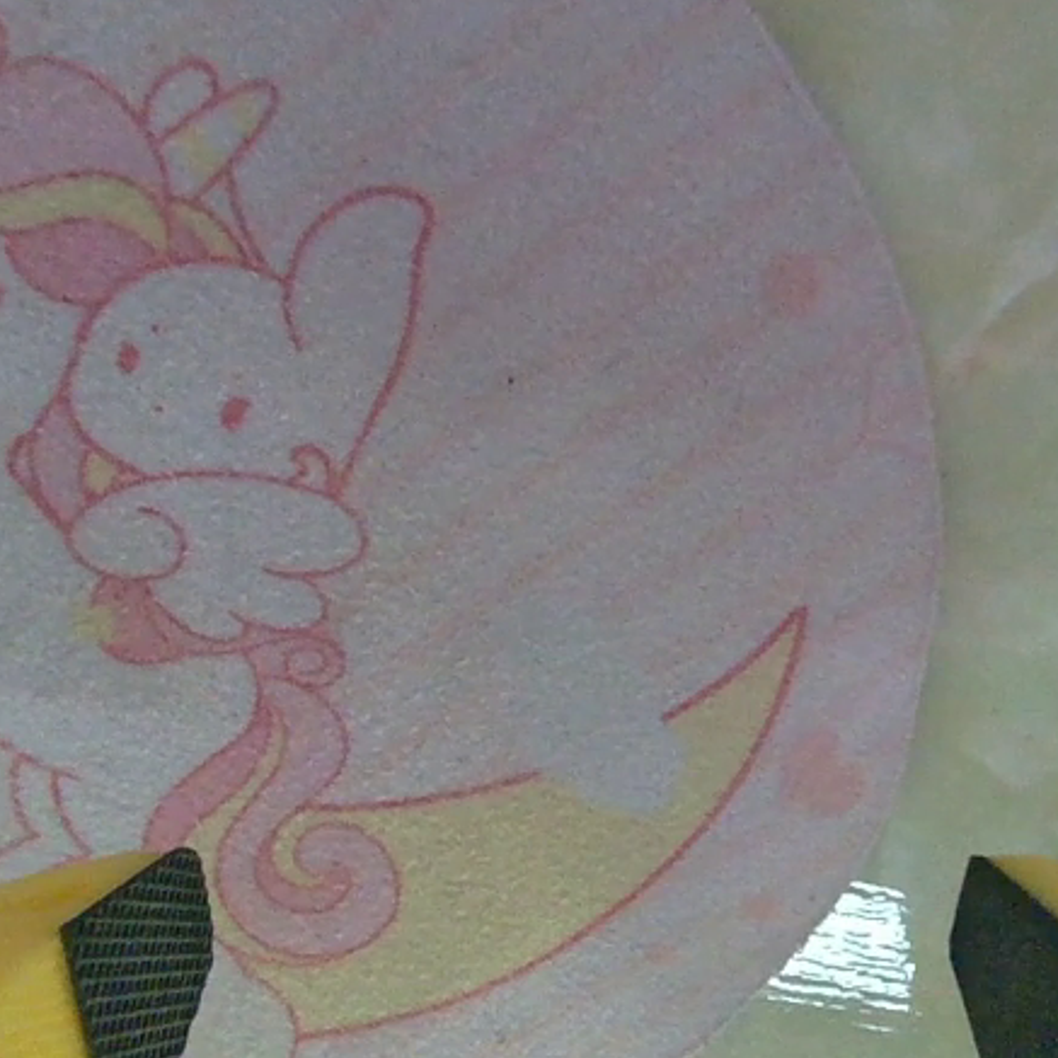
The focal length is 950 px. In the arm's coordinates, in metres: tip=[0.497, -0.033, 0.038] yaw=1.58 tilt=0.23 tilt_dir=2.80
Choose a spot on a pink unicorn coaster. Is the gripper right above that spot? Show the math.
Pink unicorn coaster: at (398, 451)
Going straight down, the gripper lands at: (566, 747)
Error right in the image ≈ -0.019 m
Error up in the image ≈ 0.036 m
Image right, in the arm's axes = (cos(yaw), sin(yaw)) = (cos(1.58), sin(1.58)) = (-0.009, 1.000)
Image up, in the arm's axes = (-sin(yaw), cos(yaw)) = (-1.000, -0.009)
Move = error right * image right + error up * image up = -0.019 * (-0.009, 1.000) + 0.036 * (-1.000, -0.009) = (-0.036, -0.019) m
New position = tip + move = (0.497, -0.033) + (-0.036, -0.019) = (0.461, -0.052) m
Distance to move = sqrt((-0.036)^2 + (-0.019)^2) = 0.041 m
Lined up (within 0.02 m)? 0.041 >= 0.02, so no
